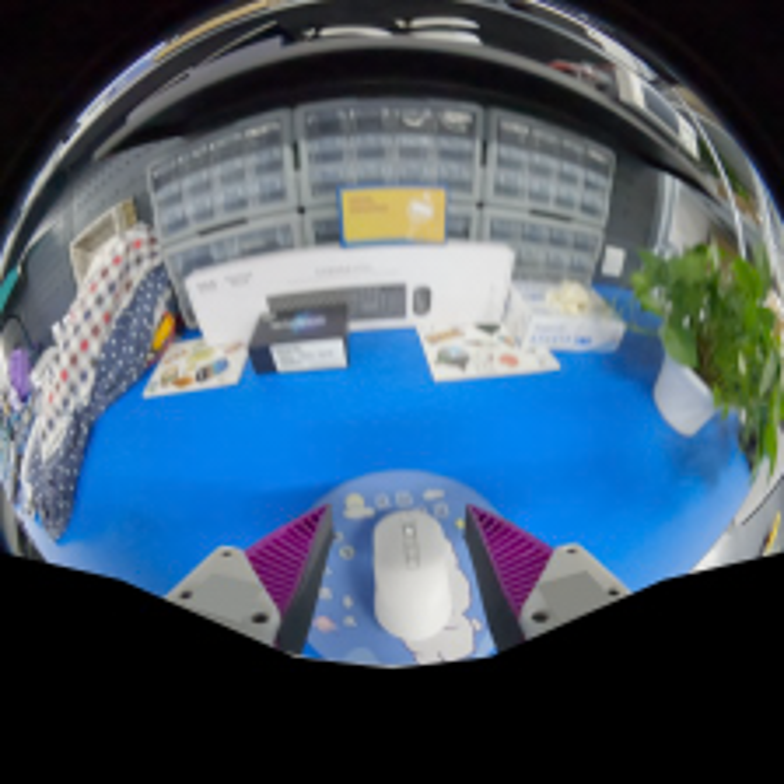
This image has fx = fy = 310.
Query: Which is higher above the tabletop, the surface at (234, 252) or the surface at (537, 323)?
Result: the surface at (234, 252)
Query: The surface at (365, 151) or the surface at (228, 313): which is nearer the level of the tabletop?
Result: the surface at (228, 313)
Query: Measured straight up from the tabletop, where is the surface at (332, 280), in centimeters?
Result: 9.5 centimetres
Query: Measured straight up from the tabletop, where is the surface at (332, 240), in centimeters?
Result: 14.0 centimetres
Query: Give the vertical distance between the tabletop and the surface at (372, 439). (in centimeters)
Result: 0.0 centimetres
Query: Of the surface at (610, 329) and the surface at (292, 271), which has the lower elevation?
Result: the surface at (610, 329)
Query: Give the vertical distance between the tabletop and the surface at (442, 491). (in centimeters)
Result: 0.0 centimetres
